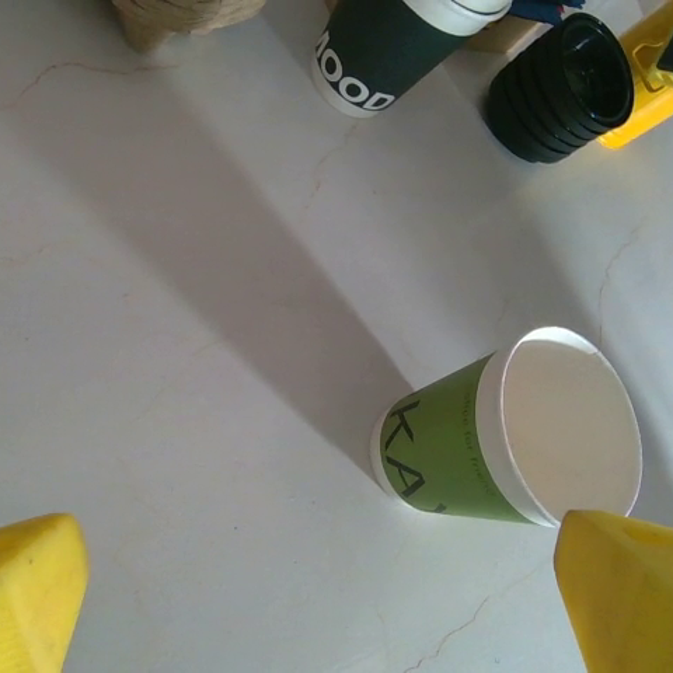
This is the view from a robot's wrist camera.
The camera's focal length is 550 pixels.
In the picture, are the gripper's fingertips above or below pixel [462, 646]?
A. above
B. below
A. above
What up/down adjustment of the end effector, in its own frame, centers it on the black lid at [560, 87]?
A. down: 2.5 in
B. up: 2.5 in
B. up: 2.5 in
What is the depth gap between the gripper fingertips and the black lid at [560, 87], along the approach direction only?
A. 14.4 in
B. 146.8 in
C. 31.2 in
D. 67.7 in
A. 14.4 in
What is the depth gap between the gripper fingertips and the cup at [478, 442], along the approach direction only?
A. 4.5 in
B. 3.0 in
A. 4.5 in
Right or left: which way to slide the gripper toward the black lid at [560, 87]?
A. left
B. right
B. right
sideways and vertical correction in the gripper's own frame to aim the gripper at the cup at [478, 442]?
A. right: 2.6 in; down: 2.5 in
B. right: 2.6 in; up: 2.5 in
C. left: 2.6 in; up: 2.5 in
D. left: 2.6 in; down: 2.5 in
A. right: 2.6 in; down: 2.5 in
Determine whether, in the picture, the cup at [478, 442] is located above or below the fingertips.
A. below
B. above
B. above
